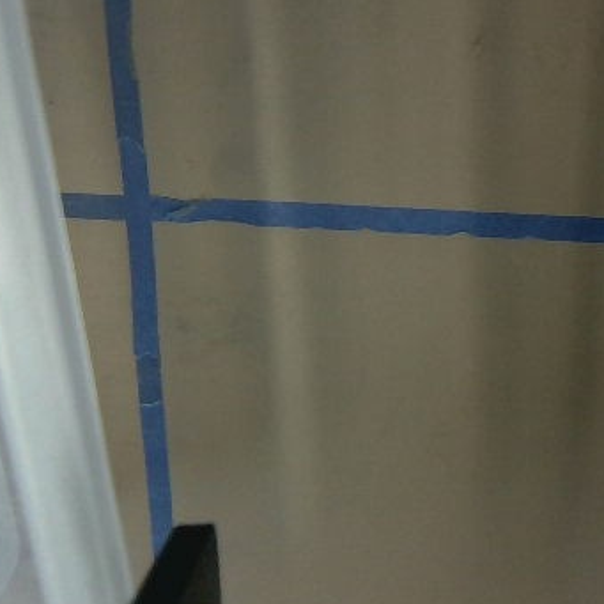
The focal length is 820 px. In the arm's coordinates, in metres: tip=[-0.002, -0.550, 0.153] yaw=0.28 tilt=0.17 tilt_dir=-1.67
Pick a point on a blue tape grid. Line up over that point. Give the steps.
Blue tape grid: at (452, 222)
Going straight down, the gripper lands at: (460, 281)
Offset right in the image: about -0.003 m
Offset up in the image: about 0.023 m
Image right, in the arm's axes = (cos(yaw), sin(yaw)) = (cos(0.28), sin(0.28)) = (0.961, 0.276)
Image up, in the arm's axes = (-sin(yaw), cos(yaw)) = (-0.276, 0.961)
Move = offset right * image right + offset up * image up = -0.003 * (0.961, 0.276) + 0.023 * (-0.276, 0.961) = (-0.009, 0.021) m
Goal = tip + move = (-0.002, -0.550) + (-0.009, 0.021) = (-0.011, -0.529) m
Length of the move = sqrt((-0.009)^2 + 0.021^2) = 0.023 m
Lined up already (within 0.02 m)? 0.023 >= 0.02, so no
